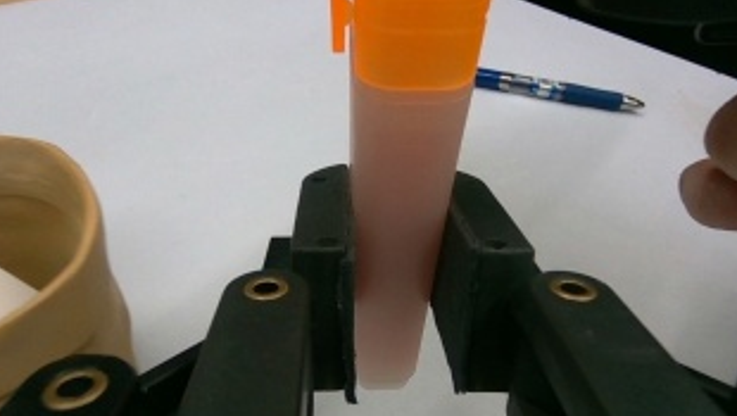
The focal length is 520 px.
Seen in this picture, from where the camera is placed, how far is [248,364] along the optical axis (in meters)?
0.06

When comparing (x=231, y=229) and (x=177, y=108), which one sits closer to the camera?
(x=231, y=229)

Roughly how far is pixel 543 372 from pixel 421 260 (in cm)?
3.1

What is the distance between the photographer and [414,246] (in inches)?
3.76

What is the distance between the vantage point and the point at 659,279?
236mm

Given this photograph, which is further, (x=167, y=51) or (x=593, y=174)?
(x=167, y=51)

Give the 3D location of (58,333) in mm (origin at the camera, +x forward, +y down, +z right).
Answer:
(100, 25, -62)

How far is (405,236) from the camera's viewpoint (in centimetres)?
9.4

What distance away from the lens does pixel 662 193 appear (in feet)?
0.94

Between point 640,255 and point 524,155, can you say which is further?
point 524,155

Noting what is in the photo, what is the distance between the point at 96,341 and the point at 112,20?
30.4 centimetres

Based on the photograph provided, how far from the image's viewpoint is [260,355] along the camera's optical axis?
62mm

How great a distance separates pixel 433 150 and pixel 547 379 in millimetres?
38

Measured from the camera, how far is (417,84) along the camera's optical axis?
0.08m

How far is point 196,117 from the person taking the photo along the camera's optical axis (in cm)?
27.9

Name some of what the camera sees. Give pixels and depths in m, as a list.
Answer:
- tan cup [27,200]: 0.133 m
- highlighter [407,165]: 0.085 m

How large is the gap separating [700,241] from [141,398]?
0.907ft

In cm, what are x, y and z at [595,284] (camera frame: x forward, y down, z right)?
(7.9, 1.2, 3.4)
